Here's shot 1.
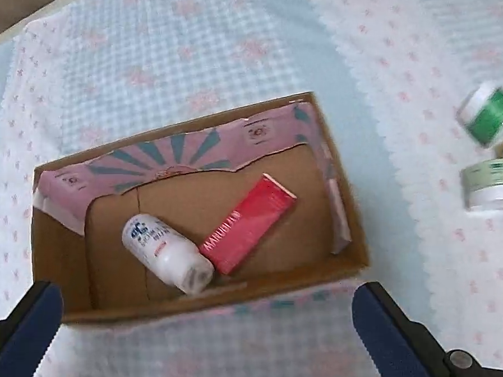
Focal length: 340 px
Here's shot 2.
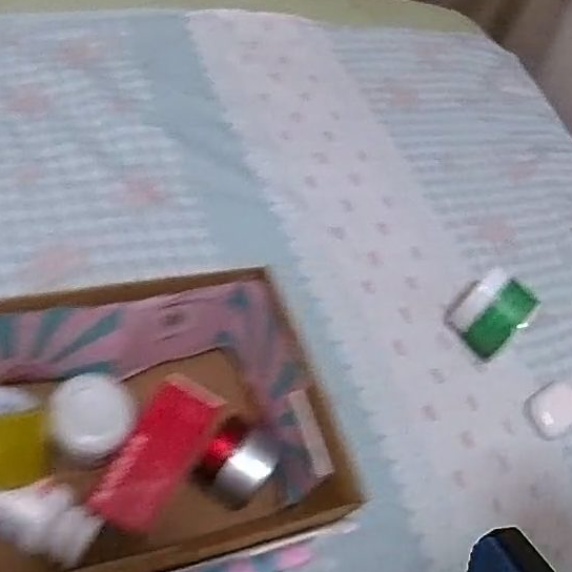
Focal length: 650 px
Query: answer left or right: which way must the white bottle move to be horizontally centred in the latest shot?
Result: Right
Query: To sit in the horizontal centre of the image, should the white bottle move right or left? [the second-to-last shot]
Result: Right
